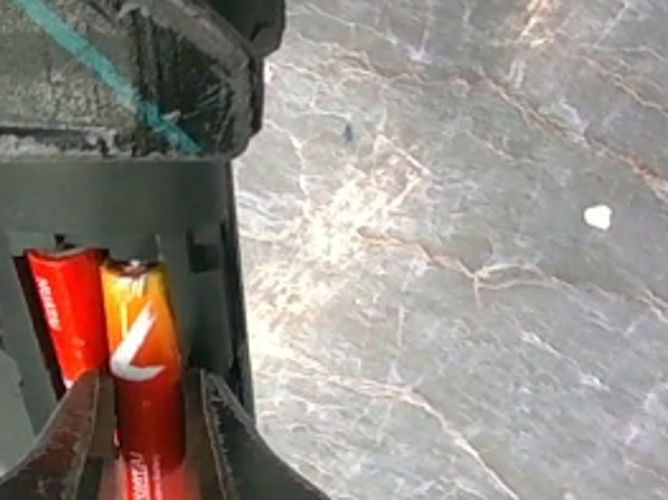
Estimate, in the real 3D scene, the distance from the surface at (427, 13) to the surface at (26, 125). I need it in m.

0.177 metres

Can you see whether the surface at (499, 493) or the surface at (26, 125) is farther from the camera?

the surface at (499, 493)

does the surface at (425, 156) sit further than 0.57 metres away from the lens

no

Tell me how far into the scene the surface at (125, 85) sits, measured from the camera. I need it in m.

0.100 metres

How far does the camera sit from the surface at (552, 323), in m?

0.297 metres

